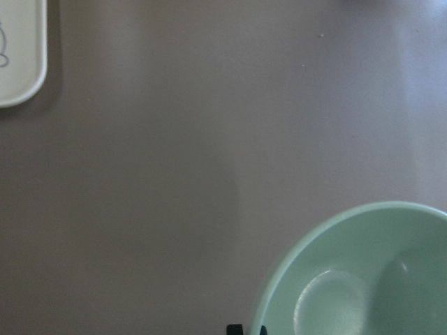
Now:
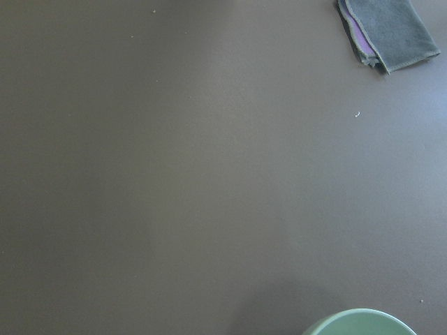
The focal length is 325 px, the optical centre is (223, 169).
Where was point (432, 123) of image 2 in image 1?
out of view
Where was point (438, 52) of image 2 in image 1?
out of view
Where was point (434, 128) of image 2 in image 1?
out of view
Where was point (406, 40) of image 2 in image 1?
out of view
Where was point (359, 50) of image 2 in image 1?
out of view
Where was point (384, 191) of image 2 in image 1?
out of view
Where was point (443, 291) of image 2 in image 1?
out of view
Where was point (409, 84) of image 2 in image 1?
out of view
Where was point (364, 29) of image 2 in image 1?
out of view
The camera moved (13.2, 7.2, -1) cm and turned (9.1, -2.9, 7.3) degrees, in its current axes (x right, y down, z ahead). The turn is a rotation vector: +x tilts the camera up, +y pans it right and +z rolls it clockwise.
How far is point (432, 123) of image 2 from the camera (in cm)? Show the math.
Match in image 1: out of view, so can't triangulate
Estimated depth ≈ 41.7 cm
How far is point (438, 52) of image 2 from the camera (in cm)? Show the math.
Match in image 1: out of view, so can't triangulate
Estimated depth ≈ 44.9 cm
